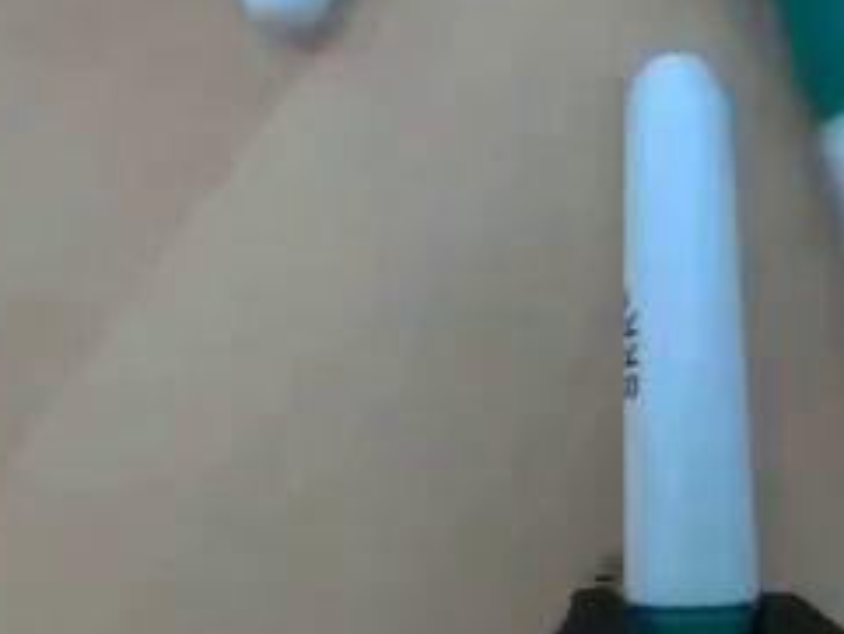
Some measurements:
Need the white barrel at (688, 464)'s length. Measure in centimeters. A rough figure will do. ~5 cm
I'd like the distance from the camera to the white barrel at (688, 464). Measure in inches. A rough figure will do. ~4 in
